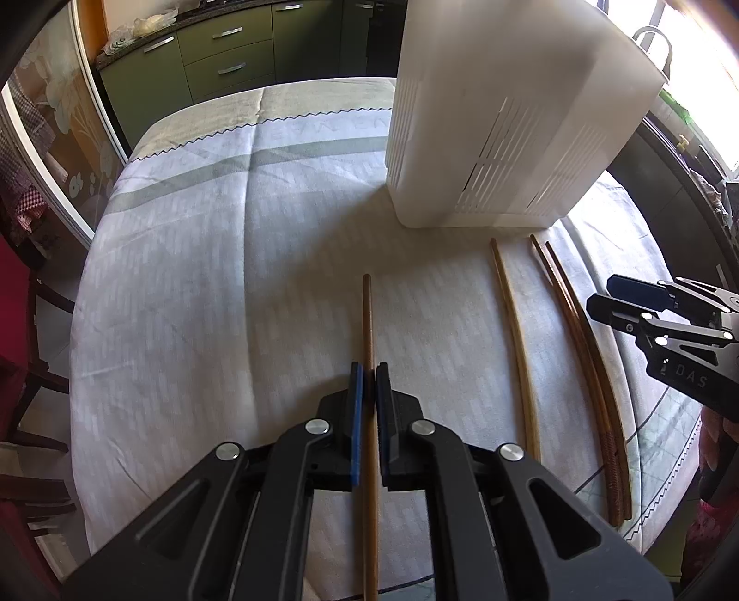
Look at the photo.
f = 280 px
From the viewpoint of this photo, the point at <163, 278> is 139 mm away.
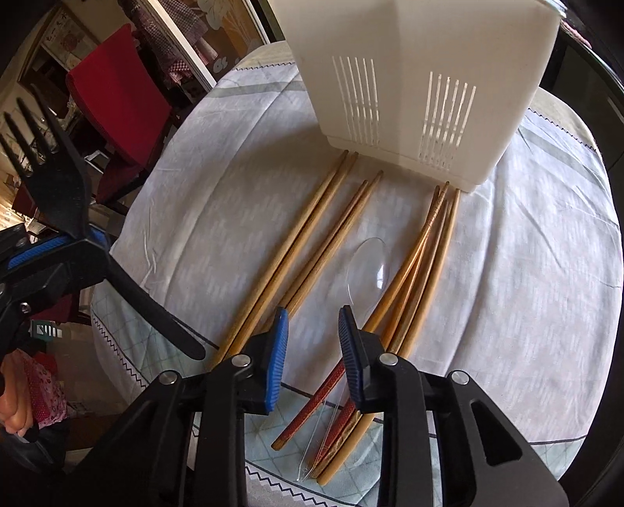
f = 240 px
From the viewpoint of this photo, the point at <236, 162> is 217 mm away.
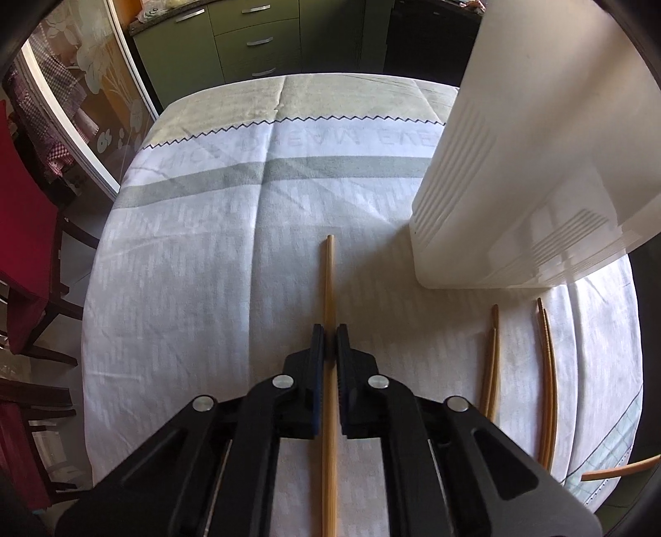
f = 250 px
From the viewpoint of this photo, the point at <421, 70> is 867 mm away.
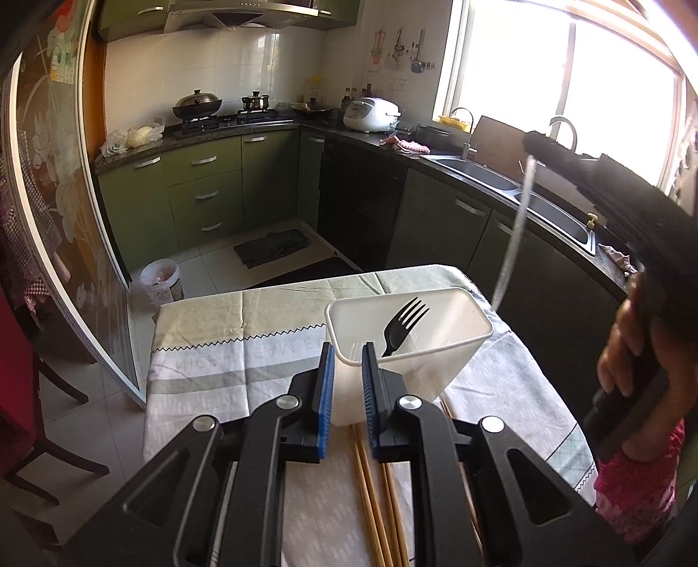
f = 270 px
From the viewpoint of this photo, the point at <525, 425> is 288 mm away.
